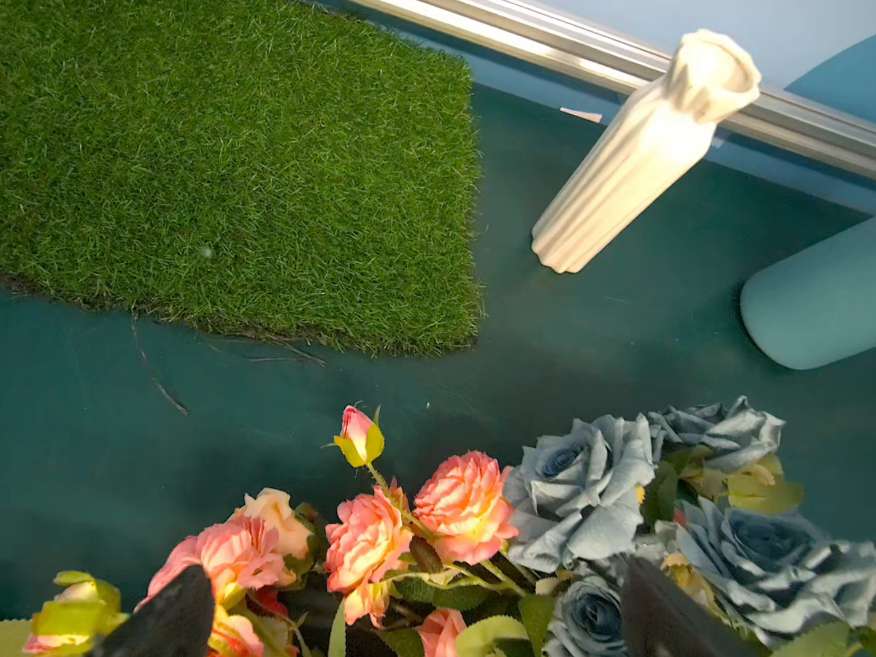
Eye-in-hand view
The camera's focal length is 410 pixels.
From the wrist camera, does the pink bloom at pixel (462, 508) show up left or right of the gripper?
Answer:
Right, that's it.
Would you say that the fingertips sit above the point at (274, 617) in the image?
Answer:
Yes.
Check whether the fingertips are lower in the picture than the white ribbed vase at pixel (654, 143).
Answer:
Yes.
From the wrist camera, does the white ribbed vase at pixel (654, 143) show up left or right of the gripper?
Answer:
Right, that's it.
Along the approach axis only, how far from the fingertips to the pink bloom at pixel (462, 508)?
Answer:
About 4.3 in.
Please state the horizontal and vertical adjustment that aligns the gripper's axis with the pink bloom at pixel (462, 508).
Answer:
You'd move 1.1 in to the right and 4.2 in down.
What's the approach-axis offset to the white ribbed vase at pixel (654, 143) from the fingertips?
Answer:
About 7.9 in, forward only.
